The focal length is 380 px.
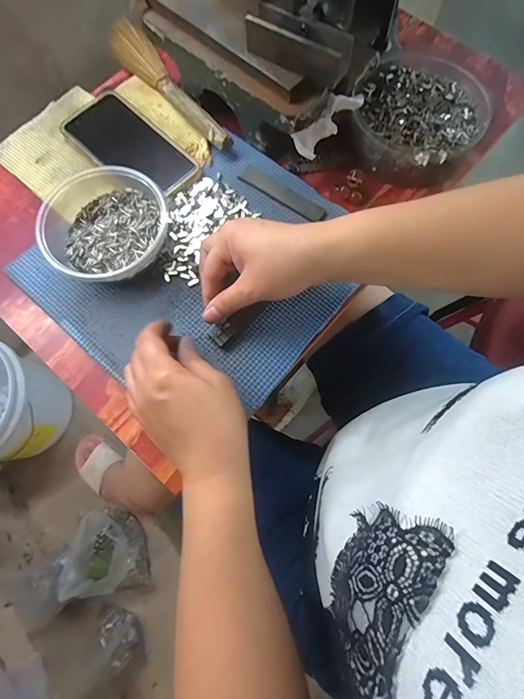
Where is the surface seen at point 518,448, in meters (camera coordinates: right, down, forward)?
(0.131, 0.050, 0.193)

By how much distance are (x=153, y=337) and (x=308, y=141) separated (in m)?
0.26

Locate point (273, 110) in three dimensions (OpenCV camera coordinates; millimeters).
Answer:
(10, -223, 351)

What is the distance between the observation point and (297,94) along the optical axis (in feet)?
1.12

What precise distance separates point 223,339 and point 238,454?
10.9 cm

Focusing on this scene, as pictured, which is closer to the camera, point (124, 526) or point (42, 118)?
point (42, 118)

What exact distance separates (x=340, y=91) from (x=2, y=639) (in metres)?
1.08

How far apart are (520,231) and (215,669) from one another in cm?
34.8

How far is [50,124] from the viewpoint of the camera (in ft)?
1.41

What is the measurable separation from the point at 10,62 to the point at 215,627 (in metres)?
0.70

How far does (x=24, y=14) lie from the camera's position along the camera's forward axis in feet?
1.63

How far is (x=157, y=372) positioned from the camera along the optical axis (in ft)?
0.89

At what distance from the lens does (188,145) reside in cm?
41.2

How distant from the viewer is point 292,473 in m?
0.45

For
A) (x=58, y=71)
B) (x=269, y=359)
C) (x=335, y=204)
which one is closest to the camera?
(x=269, y=359)

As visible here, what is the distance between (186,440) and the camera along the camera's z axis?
265 mm

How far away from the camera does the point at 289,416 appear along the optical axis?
1.08 m

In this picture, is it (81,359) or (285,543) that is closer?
(81,359)

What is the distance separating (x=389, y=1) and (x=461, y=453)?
0.47m

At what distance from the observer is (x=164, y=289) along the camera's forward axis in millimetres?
363

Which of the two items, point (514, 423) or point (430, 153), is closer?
point (514, 423)

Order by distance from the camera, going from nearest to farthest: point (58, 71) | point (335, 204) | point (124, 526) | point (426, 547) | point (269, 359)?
point (426, 547)
point (269, 359)
point (335, 204)
point (58, 71)
point (124, 526)

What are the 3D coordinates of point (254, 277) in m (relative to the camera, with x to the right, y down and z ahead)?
(-0.005, -0.055, 0.284)
